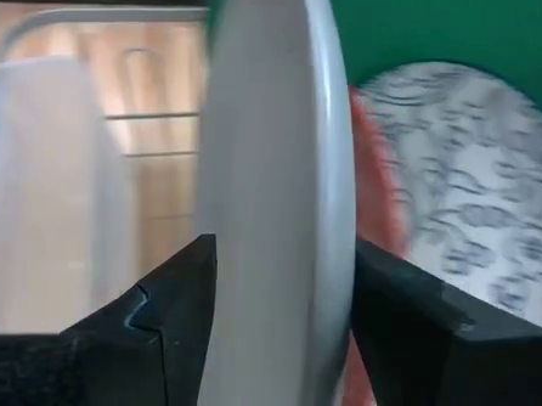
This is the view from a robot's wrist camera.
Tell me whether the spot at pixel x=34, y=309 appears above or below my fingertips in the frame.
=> Below
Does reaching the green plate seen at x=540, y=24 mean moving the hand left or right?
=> Right
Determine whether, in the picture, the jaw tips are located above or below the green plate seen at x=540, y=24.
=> Below
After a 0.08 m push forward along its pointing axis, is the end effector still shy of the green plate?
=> Yes
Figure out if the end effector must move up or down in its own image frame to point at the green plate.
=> Up
